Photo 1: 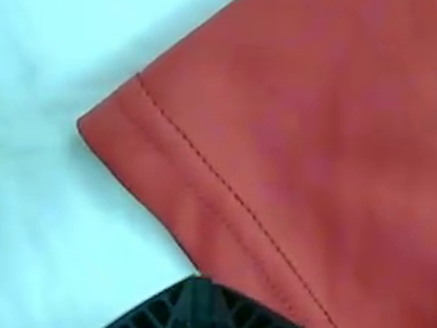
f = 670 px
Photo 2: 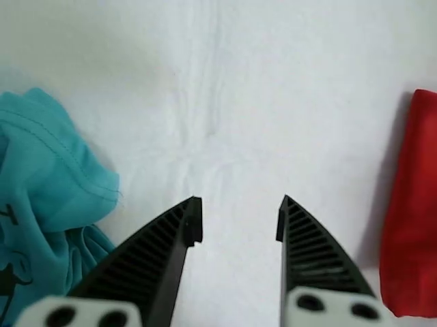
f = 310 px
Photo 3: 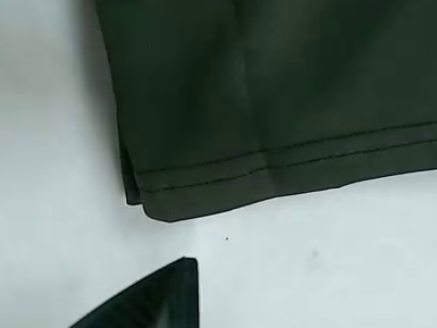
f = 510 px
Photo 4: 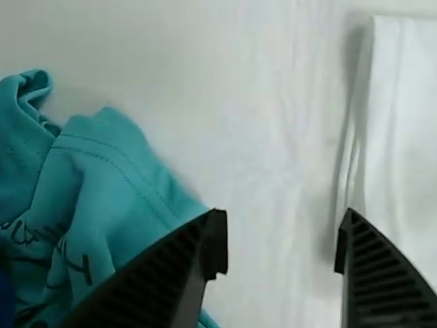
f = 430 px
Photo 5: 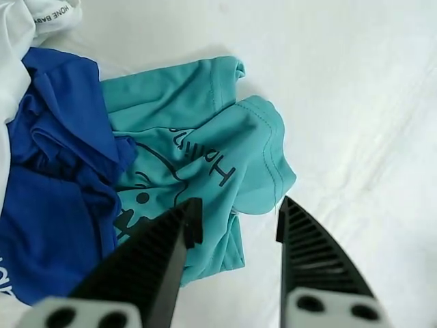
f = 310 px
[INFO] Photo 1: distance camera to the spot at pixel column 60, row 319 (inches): 7.4
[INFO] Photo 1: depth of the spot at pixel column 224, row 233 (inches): 6.8
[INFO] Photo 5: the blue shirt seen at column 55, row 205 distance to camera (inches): 9.0
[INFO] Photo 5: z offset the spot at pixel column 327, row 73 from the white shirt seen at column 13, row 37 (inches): 2.3
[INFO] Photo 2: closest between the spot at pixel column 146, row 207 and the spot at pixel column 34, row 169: spot at pixel column 34, row 169
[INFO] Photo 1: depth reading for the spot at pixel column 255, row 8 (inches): 6.3
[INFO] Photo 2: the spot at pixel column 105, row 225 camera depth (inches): 8.9
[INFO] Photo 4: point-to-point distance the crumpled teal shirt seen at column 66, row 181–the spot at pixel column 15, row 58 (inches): 2.9
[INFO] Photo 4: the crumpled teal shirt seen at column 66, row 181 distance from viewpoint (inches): 8.0
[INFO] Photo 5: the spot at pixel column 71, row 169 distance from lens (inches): 9.6
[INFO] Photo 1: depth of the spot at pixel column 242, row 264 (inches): 6.8
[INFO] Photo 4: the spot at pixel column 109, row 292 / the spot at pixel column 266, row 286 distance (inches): 6.0
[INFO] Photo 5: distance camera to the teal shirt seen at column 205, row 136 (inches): 9.5
